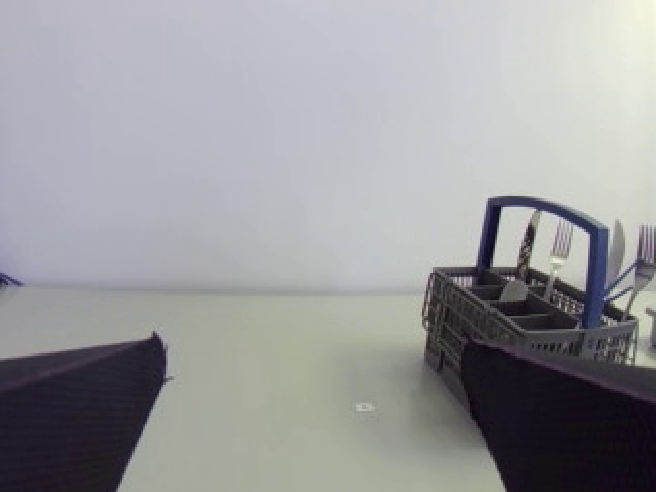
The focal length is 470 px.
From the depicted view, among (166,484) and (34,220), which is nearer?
(166,484)

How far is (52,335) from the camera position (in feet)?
1.807

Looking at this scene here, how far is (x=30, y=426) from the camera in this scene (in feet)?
0.173

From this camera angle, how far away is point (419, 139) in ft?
2.677

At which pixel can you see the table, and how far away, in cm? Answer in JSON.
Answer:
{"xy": [290, 435], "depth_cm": 40.6}

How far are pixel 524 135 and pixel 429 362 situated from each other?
531 mm

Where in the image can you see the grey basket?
(522, 319)

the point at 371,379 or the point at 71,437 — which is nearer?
the point at 71,437

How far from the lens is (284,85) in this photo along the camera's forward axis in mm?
754

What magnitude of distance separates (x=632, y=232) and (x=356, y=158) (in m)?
0.707

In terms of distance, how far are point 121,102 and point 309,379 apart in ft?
1.788

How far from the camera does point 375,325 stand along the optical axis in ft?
2.279

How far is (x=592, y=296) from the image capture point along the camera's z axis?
0.364 metres

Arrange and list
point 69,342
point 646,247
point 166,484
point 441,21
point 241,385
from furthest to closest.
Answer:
1. point 441,21
2. point 69,342
3. point 241,385
4. point 646,247
5. point 166,484

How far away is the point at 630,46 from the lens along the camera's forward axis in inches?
33.81

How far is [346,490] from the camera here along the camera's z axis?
13.08 inches

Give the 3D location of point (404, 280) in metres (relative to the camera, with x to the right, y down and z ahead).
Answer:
(0.142, 0.064, 0.864)

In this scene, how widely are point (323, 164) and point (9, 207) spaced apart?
57.7 centimetres

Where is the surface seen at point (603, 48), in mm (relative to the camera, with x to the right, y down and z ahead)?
(617, -432, 847)
